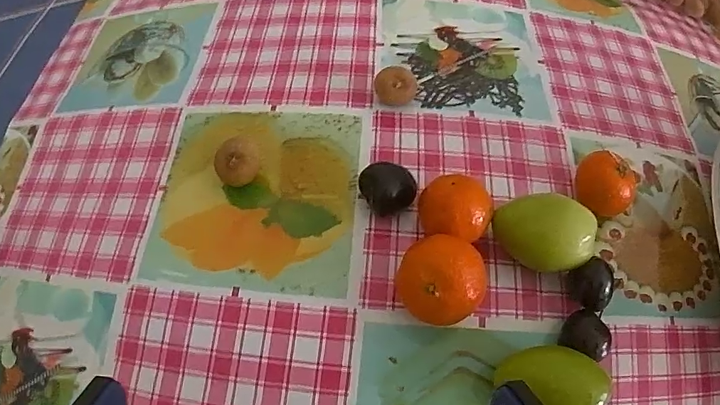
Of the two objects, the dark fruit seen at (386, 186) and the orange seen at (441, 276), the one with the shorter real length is the dark fruit.
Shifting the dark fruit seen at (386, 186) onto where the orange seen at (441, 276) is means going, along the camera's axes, 0.02 m right, 0.04 m down and 0.04 m back.
